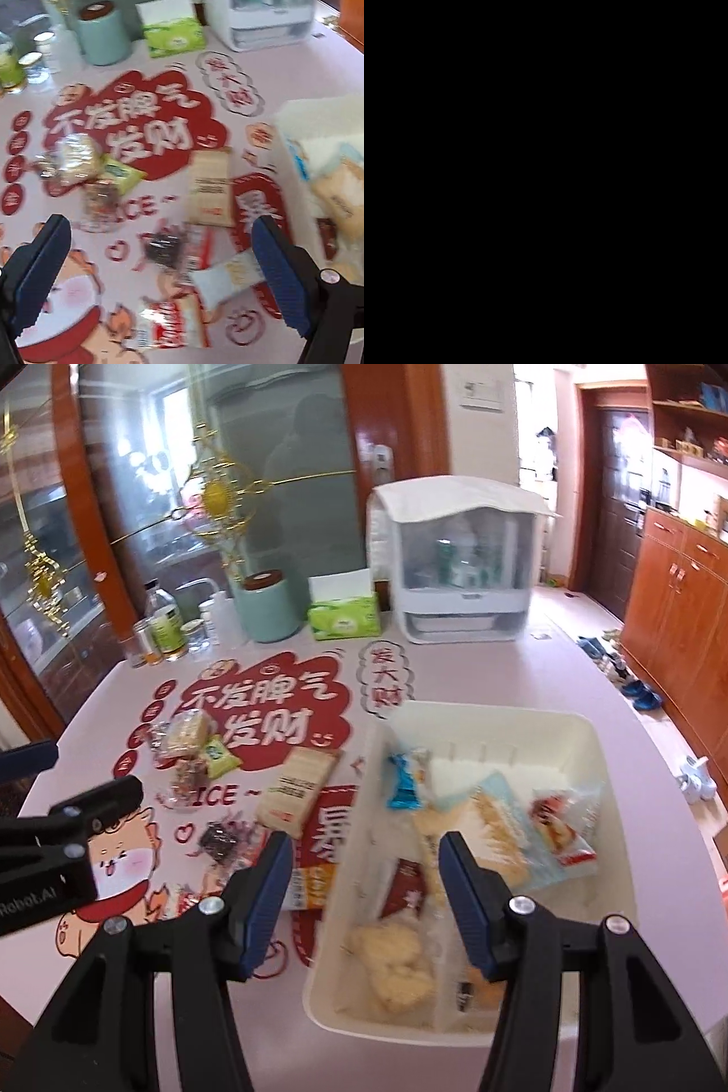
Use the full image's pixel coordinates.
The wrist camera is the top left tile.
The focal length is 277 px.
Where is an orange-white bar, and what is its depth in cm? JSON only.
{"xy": [232, 276], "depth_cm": 28.4}
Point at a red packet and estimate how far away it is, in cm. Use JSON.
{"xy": [173, 325], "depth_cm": 26.2}
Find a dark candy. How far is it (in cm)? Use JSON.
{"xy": [164, 249], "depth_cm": 33.5}
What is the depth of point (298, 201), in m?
0.282
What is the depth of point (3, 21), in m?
0.573
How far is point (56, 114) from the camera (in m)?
0.539
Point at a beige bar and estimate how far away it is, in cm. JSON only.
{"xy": [208, 186], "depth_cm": 37.0}
